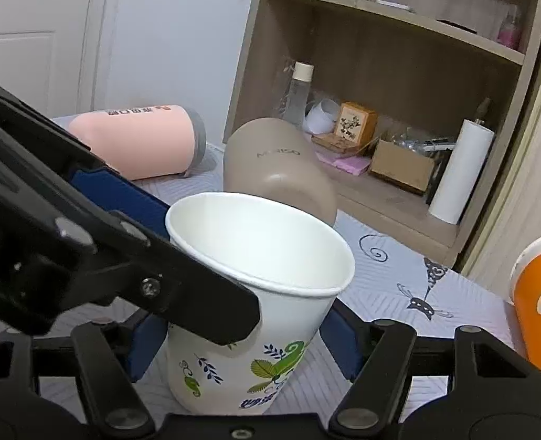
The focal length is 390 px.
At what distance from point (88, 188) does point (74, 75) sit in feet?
4.55

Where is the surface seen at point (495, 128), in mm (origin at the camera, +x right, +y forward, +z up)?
(396, 587, 156)

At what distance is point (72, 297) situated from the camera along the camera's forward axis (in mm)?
58

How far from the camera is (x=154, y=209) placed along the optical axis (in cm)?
15.0

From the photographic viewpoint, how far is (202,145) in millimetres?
332

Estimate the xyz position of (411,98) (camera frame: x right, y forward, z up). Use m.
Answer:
(0.315, 0.797, 0.265)

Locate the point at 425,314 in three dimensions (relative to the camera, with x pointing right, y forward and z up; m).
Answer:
(0.111, 0.257, -0.067)

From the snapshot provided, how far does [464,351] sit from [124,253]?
7.7 centimetres

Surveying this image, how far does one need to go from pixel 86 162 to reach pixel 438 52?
800 mm

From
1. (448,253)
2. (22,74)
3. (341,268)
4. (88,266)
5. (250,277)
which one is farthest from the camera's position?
(22,74)

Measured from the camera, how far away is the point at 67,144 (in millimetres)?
144

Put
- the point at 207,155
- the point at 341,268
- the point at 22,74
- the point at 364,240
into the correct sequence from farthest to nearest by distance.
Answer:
the point at 22,74
the point at 207,155
the point at 364,240
the point at 341,268

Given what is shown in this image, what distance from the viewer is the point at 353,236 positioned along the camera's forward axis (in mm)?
323

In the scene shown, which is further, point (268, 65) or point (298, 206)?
point (268, 65)

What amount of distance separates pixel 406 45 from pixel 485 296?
2.151 feet

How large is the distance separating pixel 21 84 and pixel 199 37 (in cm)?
63.5

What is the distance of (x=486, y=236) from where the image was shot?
50.5 centimetres

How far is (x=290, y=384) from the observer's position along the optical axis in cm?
17.9

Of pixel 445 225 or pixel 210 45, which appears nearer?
pixel 445 225

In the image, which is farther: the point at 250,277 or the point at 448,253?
the point at 448,253

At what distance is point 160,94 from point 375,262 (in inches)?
45.75

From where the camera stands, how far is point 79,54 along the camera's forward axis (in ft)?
4.01

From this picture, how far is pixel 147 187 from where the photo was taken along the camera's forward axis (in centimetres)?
31.3
